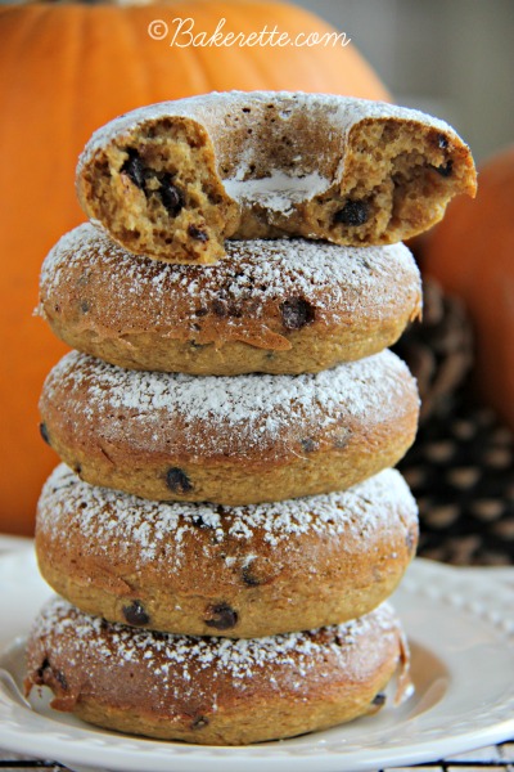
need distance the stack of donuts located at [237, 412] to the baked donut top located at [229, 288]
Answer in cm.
Roughly 2.5 centimeters.
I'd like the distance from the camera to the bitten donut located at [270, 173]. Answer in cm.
Approximately 31.7 centimeters.
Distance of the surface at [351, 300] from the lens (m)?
That's 0.310 meters.
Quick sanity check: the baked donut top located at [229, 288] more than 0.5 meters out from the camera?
No
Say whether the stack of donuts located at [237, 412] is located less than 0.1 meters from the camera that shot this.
No
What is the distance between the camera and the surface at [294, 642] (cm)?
32.3 centimeters.
